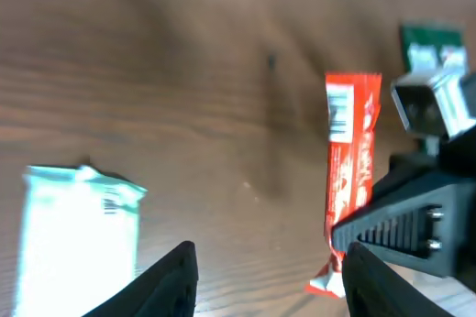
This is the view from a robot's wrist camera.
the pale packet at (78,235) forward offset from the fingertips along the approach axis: 10 centimetres
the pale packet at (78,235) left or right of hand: left
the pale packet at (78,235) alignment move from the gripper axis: left 14 centimetres and down 8 centimetres
